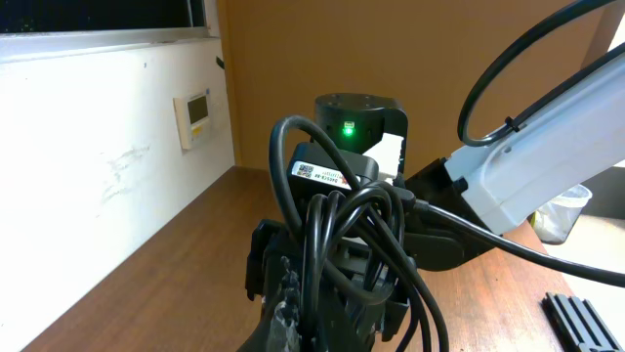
(1) Depth-wise, pixel column 229, row 187 or pixel column 123, row 279: which comes first?
(A) pixel column 123, row 279 (B) pixel column 229, row 187
Solution: A
(2) Distance of pixel column 480, row 216 from the lens?
(A) 23 cm (B) 14 cm
Solution: A
(3) need distance pixel column 366, row 269 to pixel column 581, row 249
(A) 239 cm (B) 505 cm (C) 1065 cm
Solution: A
(4) For this image, determine the depth of pixel column 114, row 105.
(A) 117 cm (B) 54 cm (C) 80 cm (D) 173 cm
Solution: B
(5) Give me the depth of pixel column 435, row 119.
(A) 41 cm (B) 78 cm
Solution: B
(6) Give me the range from the camera to pixel column 366, row 269.
(A) 10 cm (B) 4 cm (C) 7 cm (D) 16 cm
Solution: D
(7) Judging from the image, how far is pixel column 114, row 105 from pixel column 480, row 216?
(A) 103 cm (B) 58 cm (C) 18 cm (D) 32 cm
Solution: B
(8) Along the viewing direction, how far away is pixel column 581, row 249?
(A) 25 cm (B) 50 cm (C) 97 cm (D) 190 cm
Solution: D
